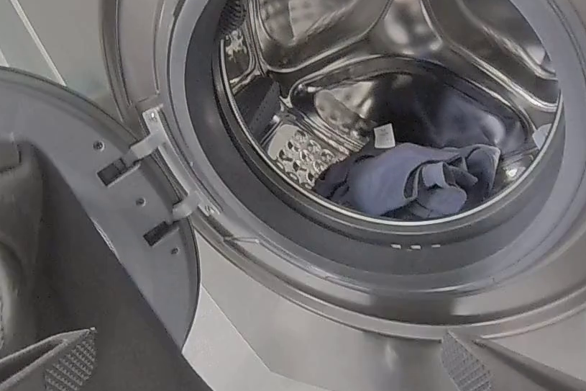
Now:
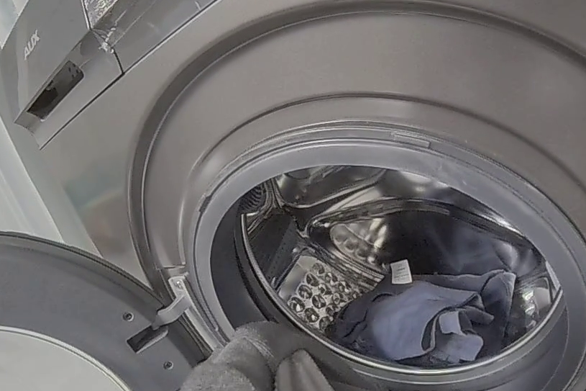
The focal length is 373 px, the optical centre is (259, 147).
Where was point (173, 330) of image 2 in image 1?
[146, 166]
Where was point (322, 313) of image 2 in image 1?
[303, 176]
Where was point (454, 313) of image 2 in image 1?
[437, 165]
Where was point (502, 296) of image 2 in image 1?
[486, 168]
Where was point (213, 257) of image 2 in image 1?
[189, 76]
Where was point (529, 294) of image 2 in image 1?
[513, 171]
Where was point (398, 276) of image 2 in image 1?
[381, 140]
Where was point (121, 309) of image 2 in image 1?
[90, 137]
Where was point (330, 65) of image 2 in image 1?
out of view
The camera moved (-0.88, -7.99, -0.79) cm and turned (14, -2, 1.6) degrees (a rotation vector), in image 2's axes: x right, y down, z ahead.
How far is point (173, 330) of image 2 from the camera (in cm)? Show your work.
Same point in image 1: (146, 166)
Lens distortion: too large to triangulate
Depth by eye ≈ 35.3 cm
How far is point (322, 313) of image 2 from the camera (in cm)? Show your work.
Same point in image 1: (303, 176)
Lens distortion: too large to triangulate
Depth by eye ≈ 55.4 cm
